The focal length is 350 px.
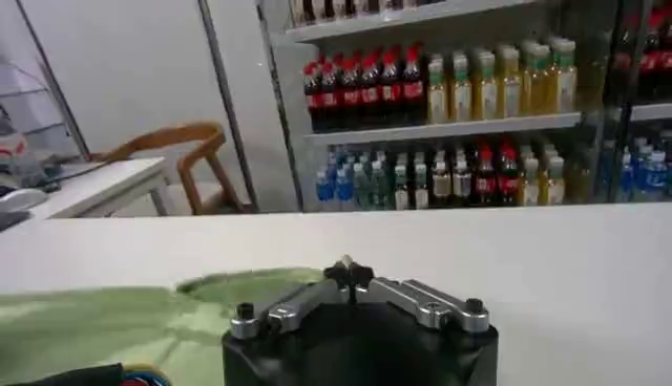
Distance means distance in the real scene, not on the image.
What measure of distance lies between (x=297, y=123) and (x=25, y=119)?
89.13 inches

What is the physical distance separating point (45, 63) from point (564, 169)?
2907mm

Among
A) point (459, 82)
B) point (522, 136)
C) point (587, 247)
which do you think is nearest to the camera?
point (587, 247)

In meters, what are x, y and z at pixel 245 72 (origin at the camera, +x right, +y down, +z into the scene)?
(-0.510, -0.682, 1.862)

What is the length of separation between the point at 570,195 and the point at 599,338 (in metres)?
1.027

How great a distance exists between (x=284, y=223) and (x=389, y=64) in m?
0.811

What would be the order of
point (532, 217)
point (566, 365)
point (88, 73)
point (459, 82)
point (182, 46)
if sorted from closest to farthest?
point (566, 365) < point (532, 217) < point (459, 82) < point (182, 46) < point (88, 73)

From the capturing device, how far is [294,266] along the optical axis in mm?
429

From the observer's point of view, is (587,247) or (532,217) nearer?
(587,247)

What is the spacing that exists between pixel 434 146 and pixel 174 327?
1224 mm

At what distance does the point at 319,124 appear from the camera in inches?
50.97

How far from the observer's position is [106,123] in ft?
7.453

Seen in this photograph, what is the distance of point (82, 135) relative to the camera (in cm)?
238.1

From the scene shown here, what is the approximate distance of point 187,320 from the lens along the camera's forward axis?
0.366 m

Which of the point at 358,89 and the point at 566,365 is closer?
the point at 566,365

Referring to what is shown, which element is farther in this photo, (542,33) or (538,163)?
(542,33)

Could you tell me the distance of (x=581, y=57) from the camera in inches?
39.17

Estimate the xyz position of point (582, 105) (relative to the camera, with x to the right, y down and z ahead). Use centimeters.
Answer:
(71.1, -27.7, 101.1)

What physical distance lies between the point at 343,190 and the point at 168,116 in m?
1.407

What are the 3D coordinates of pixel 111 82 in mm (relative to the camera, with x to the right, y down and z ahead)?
(-1408, -724, 2121)

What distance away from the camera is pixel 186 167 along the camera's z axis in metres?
1.312

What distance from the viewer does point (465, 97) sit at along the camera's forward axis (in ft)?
3.615

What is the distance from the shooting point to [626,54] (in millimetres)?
865
